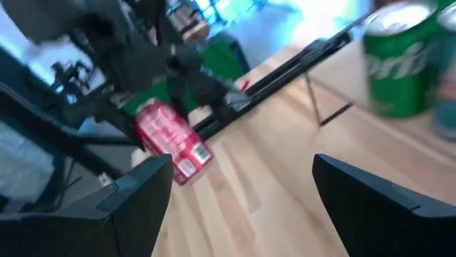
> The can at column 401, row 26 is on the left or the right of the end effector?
right
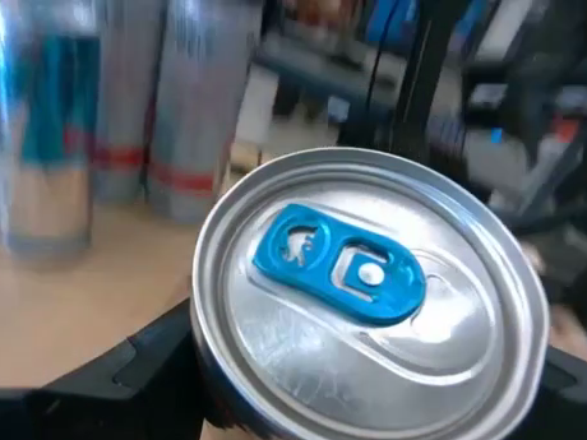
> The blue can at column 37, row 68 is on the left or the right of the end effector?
left
